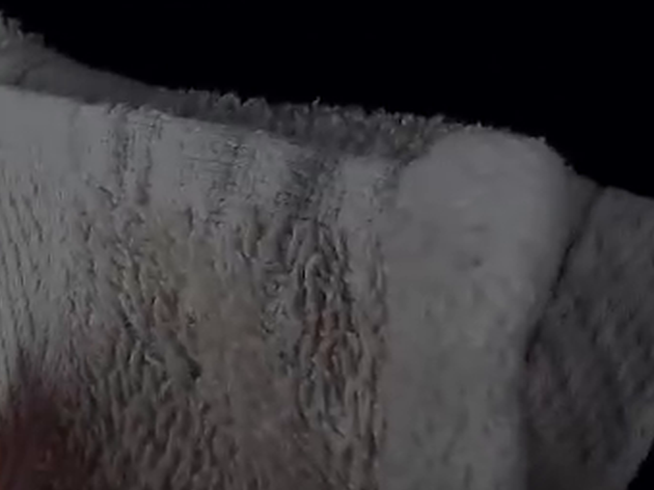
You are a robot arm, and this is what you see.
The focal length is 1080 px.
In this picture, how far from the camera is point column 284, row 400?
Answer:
~0.125 meters
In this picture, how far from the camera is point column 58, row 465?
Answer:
~0.131 meters
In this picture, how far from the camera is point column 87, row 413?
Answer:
~0.129 meters
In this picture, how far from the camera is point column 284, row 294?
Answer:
~0.128 meters
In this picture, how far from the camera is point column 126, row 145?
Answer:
~0.135 meters
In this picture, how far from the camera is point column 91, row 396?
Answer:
~0.129 meters
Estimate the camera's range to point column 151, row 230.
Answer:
~0.134 meters
